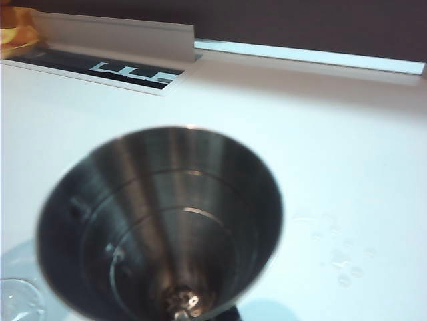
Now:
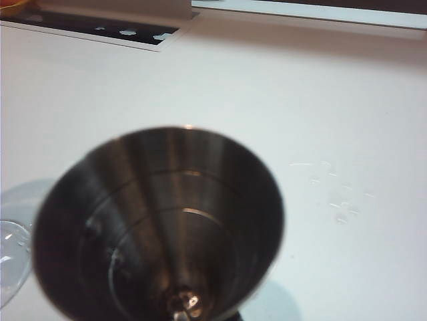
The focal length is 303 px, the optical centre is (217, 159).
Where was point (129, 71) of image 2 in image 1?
[135, 116]
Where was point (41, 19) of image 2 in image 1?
[48, 59]
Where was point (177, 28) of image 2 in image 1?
[182, 71]
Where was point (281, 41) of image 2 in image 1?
[280, 86]
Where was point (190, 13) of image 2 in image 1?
[193, 55]
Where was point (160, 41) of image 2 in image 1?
[165, 85]
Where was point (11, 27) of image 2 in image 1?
[19, 66]
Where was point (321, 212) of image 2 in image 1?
[325, 272]
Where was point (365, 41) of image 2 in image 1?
[362, 87]
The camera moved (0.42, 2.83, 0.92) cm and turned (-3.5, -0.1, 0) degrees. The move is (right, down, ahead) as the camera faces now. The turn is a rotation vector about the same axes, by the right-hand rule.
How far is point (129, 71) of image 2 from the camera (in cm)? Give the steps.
In image 1: (135, 116)
Lens distortion: small
Corrected for the turn = (135, 116) rotated by (3.5, 0.1, 0) degrees = (135, 97)
Parallax in y = 97 - 71 = 26 px
Pixels from centre = 97 - 159 = -62 px
Depth = (focal length * move down - pixels from centre * move ahead) / parallax = (303 * 2.83 - (-62) * 0.92) / 26 = (857.49 - (-57.04)) / 26 = 914.53 / 26 = 35.2 cm
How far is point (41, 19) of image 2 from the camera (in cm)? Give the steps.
In image 1: (48, 59)
Lens distortion: small
Corrected for the turn = (48, 59) rotated by (3.5, 0.1, 0) degrees = (45, 38)
Parallax in y = 38 - 19 = 19 px
Pixels from centre = 38 - 159 = -121 px
Depth = (focal length * move down - pixels from centre * move ahead) / parallax = (303 * 2.83 - (-121) * 0.92) / 19 = (857.49 - (-111.32)) / 19 = 968.81 / 19 = 51.0 cm
